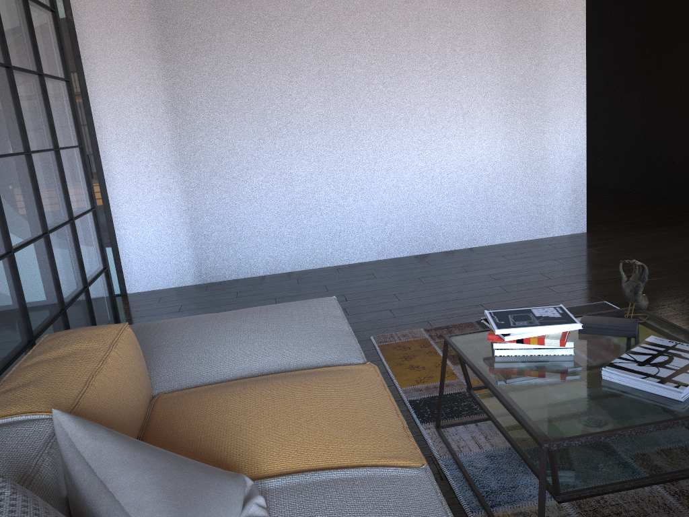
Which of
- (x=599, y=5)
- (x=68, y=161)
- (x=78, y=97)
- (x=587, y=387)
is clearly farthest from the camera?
(x=599, y=5)

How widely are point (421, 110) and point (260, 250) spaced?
5.68 feet

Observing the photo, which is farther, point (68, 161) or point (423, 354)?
point (68, 161)

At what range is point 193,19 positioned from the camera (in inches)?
174

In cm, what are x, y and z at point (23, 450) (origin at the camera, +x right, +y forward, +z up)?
(-64, 118, -37)

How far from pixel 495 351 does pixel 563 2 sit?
3.92 meters

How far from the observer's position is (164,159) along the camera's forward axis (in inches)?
181

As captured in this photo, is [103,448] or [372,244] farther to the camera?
[372,244]

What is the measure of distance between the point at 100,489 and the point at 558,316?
1.46m

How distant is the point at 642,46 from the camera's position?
6.50 m

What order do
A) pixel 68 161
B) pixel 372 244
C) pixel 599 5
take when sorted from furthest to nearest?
pixel 599 5, pixel 372 244, pixel 68 161

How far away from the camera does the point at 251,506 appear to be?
1239 mm

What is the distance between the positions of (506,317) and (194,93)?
3.38 m

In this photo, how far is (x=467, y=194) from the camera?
503cm

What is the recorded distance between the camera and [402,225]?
5.01 m

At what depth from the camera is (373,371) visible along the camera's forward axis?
6.68 feet

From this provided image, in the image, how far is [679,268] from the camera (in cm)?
399

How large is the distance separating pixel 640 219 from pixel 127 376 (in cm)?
515

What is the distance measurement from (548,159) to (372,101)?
1.60 meters

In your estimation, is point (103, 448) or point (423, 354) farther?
point (423, 354)

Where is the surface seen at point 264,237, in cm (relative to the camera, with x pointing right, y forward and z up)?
(-65, 486, 20)

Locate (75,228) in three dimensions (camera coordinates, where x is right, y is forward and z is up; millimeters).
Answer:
(-1445, 3208, 182)

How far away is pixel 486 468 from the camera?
202 centimetres
